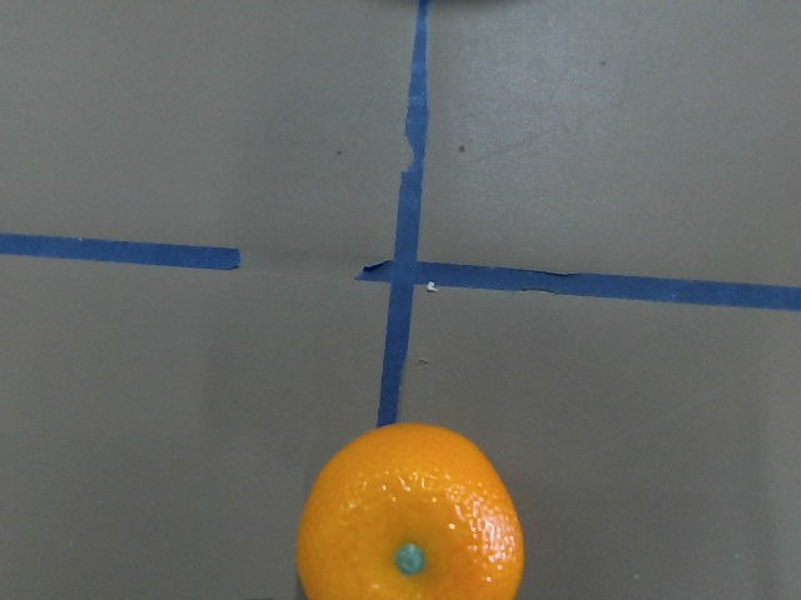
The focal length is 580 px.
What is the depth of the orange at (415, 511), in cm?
19.2
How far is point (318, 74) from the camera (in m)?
0.264
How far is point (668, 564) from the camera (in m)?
0.223
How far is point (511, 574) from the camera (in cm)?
18.4
